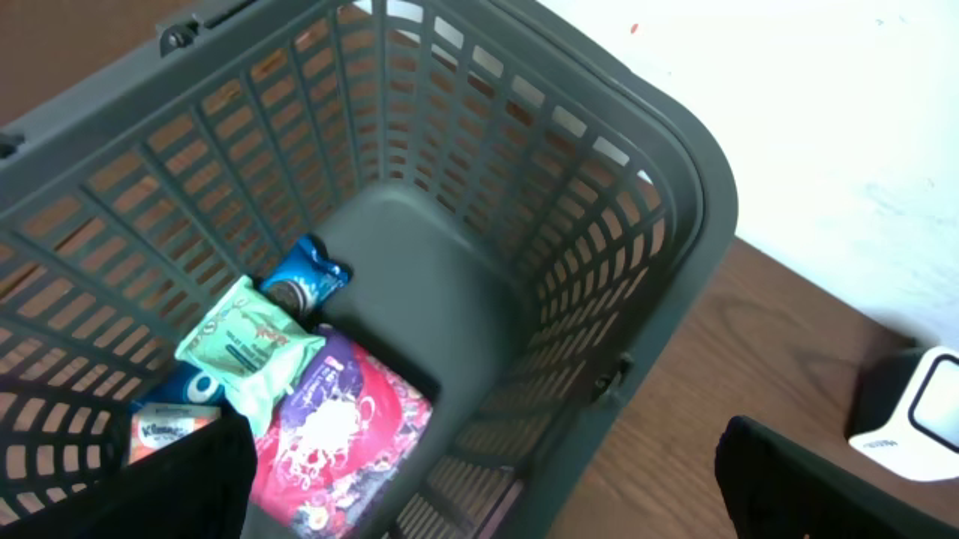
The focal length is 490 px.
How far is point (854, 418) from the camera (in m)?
0.535
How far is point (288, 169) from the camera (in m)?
0.386
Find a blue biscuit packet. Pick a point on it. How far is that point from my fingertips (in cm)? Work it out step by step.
Where the fingertips would meet: at (478, 441), depth ≈ 9.5 cm
Blue biscuit packet: at (307, 277), depth ≈ 44.0 cm
Forward = object depth − fingertip depth = 44.0 − 9.5 = 34.5 cm
Right of the fingertips ≈ -15.7 cm
Down from the fingertips ≈ -2.6 cm
Total distance = √(forward² + right² + down²) = √(34.5² + (-15.7)² + (-2.6)²) = 38.0 cm
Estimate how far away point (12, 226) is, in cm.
23.5
